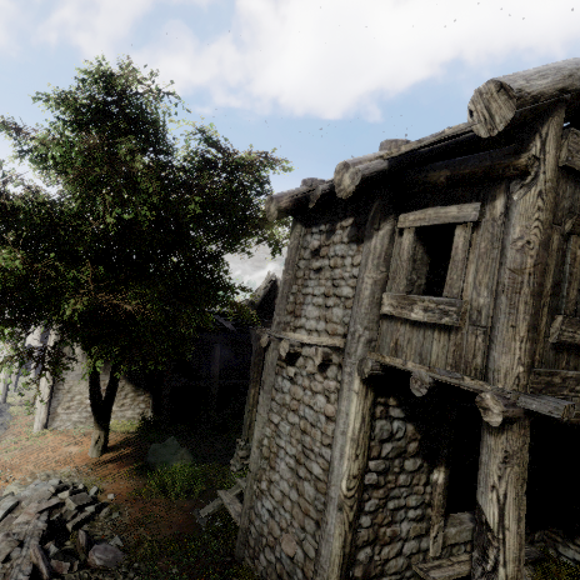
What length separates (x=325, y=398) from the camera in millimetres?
6871

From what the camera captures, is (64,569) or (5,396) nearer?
(64,569)

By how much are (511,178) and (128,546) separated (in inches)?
405

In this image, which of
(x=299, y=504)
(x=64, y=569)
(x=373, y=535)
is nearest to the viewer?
(x=373, y=535)

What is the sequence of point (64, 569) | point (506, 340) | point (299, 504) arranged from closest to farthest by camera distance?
point (506, 340) < point (299, 504) < point (64, 569)

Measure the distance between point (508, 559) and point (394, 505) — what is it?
248 cm

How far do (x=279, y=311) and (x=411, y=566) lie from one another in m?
4.89

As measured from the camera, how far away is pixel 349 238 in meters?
7.19

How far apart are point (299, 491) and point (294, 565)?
1.14 meters

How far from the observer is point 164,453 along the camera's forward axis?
14057 mm

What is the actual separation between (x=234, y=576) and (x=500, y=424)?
6414 millimetres

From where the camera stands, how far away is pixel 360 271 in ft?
21.3

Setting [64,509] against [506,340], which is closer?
[506,340]

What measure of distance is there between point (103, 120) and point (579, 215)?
437 inches

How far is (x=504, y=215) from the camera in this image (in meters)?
4.87

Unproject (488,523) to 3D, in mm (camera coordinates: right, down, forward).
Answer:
(2007, 2392, 4392)

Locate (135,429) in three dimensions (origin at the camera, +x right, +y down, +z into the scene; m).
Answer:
(-7.32, 6.56, 18.33)

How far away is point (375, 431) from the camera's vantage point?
640 cm

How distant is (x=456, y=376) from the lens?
489 cm

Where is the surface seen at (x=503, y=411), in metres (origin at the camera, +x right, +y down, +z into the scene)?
(2.09, 1.20, 4.24)

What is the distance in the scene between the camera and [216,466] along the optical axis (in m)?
13.6

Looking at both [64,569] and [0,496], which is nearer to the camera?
[64,569]

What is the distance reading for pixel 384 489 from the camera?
6455 millimetres
